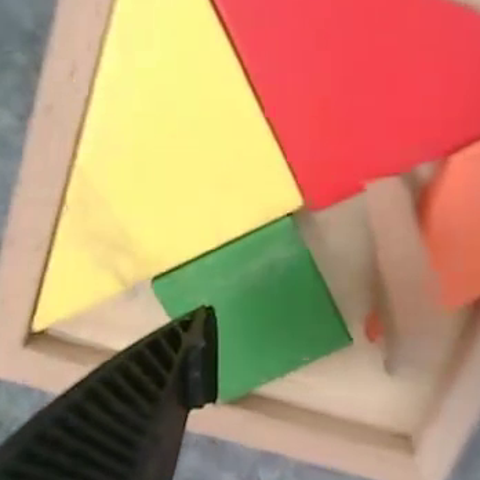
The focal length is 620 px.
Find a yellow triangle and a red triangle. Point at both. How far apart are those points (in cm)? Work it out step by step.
Yellow triangle: at (163, 159), depth ≈ 13.1 cm
Red triangle: at (382, 62), depth ≈ 12.6 cm
Difference in the image plane ≈ 4.9 cm
Depth difference = 13.1 - 12.6 = 0.5 cm
Distance = √(difference in the image plane² + depth difference²) = √(4.9² + 0.5²) = 4.9 cm
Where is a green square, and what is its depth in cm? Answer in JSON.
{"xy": [265, 298], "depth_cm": 14.3}
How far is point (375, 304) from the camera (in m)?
0.148
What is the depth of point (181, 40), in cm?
12.4
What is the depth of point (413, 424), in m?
0.166
